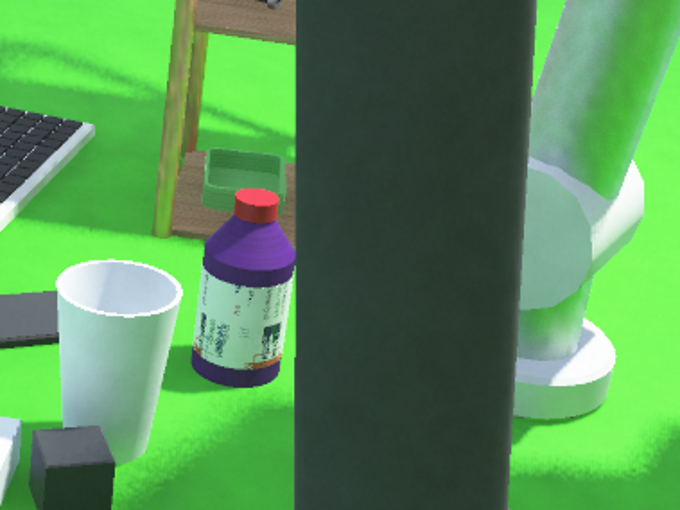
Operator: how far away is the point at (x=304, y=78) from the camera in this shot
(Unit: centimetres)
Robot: around 53.6 centimeters
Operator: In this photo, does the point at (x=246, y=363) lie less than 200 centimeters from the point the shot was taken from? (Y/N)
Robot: Y
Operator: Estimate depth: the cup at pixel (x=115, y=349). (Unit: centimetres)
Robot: around 93.8 centimeters
